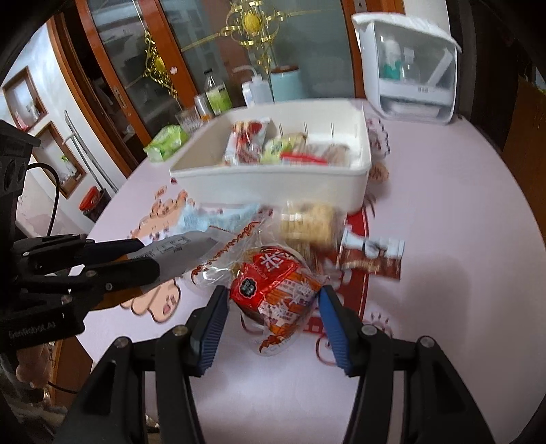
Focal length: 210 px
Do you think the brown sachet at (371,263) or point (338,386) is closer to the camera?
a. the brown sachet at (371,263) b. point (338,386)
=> b
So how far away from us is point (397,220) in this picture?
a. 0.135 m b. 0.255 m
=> b
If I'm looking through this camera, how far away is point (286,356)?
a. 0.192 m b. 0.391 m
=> a
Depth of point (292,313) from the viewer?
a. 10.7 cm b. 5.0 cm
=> a
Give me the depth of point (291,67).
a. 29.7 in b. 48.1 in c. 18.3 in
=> c
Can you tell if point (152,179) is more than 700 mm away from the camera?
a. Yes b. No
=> b
